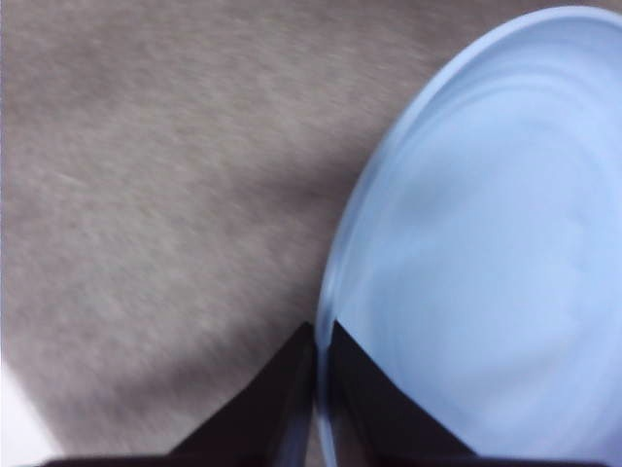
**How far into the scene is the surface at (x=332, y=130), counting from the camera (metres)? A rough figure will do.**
0.16 m.

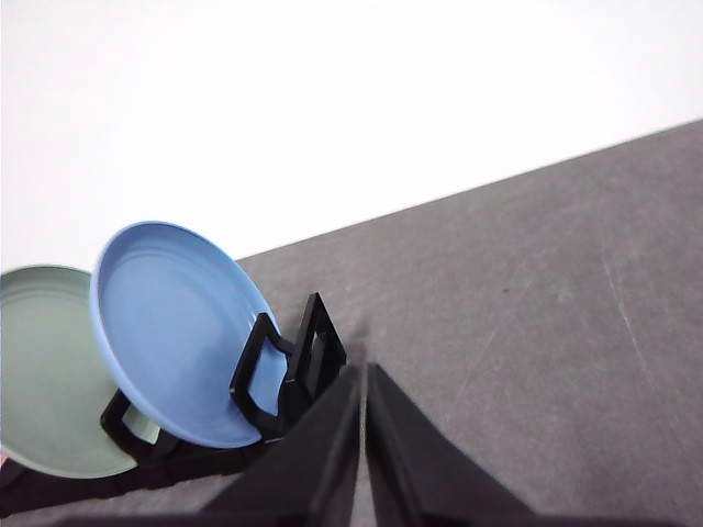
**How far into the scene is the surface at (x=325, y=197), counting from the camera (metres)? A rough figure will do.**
0.76 m.

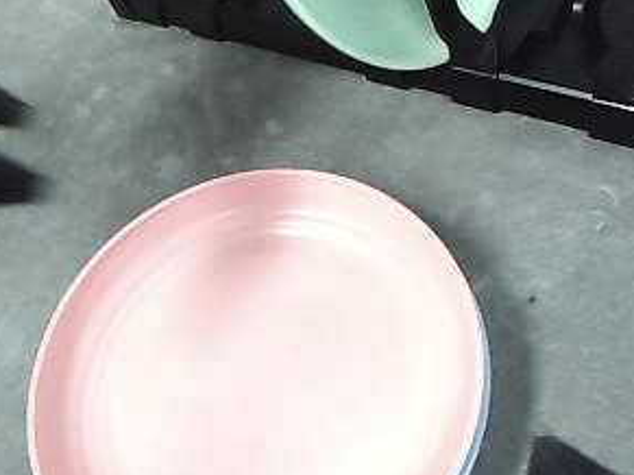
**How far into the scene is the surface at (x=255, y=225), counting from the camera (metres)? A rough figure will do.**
0.47 m.

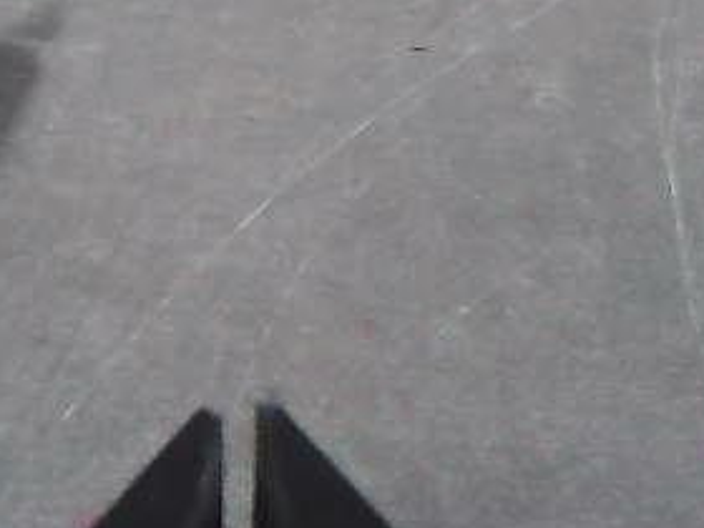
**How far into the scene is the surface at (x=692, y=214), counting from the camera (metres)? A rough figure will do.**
0.38 m.

